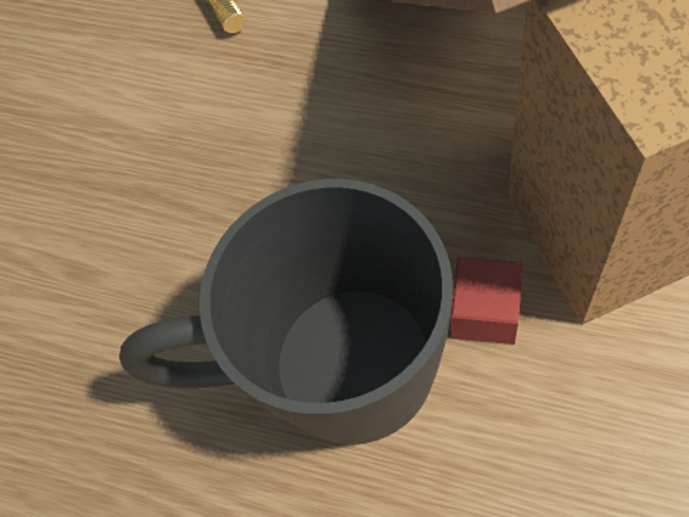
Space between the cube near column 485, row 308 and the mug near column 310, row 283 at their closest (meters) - 0.005m
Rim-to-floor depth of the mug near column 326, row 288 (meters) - 0.074m
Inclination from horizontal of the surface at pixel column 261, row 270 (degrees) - 85°
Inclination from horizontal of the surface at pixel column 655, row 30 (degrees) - 0°
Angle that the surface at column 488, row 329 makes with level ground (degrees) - 90°
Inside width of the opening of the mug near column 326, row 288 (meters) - 0.075m
